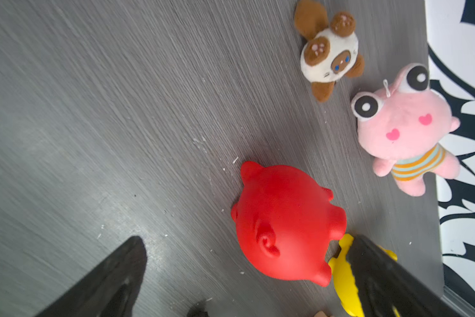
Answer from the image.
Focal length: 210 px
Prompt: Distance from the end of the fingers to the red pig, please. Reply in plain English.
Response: Straight-line range from the fingertips to the red pig: 10.9 cm.

